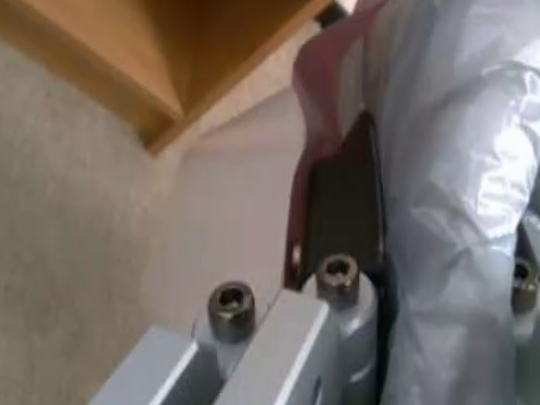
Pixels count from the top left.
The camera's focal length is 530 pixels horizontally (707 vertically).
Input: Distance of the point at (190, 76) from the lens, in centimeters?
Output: 56.0
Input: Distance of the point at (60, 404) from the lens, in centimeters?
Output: 48.8
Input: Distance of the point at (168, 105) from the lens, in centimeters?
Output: 55.1
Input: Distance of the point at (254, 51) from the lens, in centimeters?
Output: 47.5
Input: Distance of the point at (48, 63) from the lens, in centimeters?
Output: 53.7
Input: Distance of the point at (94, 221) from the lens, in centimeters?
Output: 54.1
